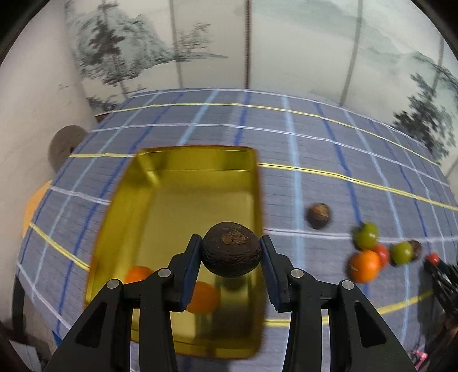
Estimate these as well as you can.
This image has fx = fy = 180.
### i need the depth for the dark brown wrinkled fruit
Around 3.9 in.

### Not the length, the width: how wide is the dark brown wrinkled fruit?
Around 1.5 in.

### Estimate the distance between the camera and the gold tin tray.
Around 9.2 in.

